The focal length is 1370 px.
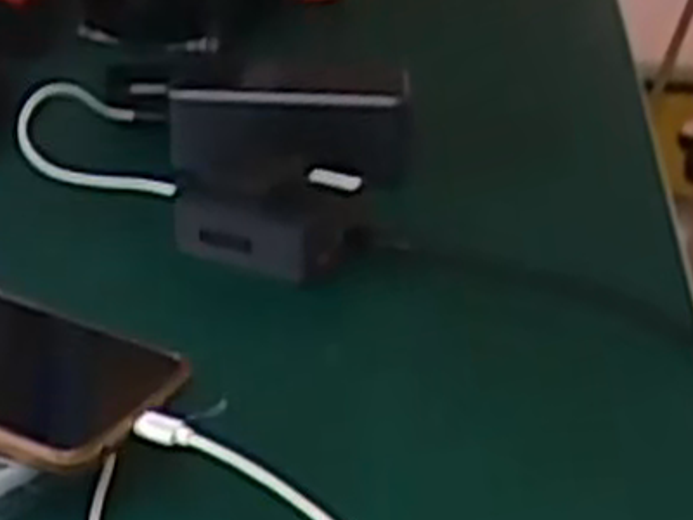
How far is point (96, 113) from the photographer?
2.588 feet

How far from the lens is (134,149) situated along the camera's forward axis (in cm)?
82.5

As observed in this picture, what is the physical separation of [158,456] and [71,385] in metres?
0.257

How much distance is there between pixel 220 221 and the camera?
2.214ft

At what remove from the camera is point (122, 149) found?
2.712 ft

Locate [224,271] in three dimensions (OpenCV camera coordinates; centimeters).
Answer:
(-5.9, 0.5, 66.2)

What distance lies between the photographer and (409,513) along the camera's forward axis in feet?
1.859

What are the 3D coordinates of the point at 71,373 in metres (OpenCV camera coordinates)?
(-0.145, 0.060, 0.715)

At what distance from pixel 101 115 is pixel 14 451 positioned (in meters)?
0.357

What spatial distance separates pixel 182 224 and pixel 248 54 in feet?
1.125

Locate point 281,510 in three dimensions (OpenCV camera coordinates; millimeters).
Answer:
(-23, 87, 477)

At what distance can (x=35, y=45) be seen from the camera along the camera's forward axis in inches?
37.17

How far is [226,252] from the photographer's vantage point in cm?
67.1

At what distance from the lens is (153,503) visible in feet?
1.589

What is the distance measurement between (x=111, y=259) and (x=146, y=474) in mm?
188

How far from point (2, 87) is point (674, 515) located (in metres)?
0.589

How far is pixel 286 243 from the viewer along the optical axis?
25.52 inches
